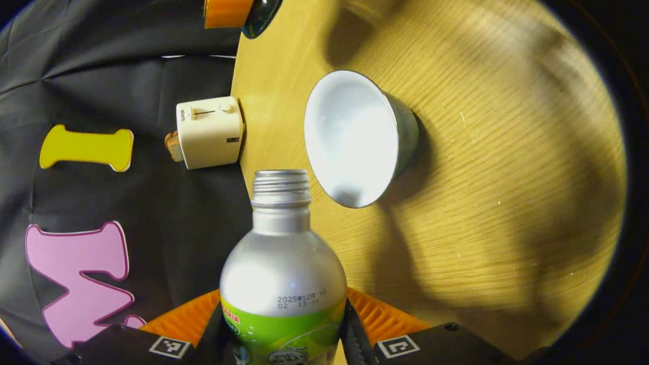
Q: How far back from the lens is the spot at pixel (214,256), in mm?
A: Looks like 401 millimetres.
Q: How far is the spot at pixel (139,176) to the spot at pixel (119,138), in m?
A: approx 0.144 metres
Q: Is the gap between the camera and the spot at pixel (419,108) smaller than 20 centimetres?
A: yes
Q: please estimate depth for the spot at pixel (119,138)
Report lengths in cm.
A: Looks like 39.0 centimetres.
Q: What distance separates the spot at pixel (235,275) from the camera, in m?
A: 0.084 metres from the camera.
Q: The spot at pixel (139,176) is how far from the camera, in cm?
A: The spot at pixel (139,176) sits about 38.5 centimetres away.
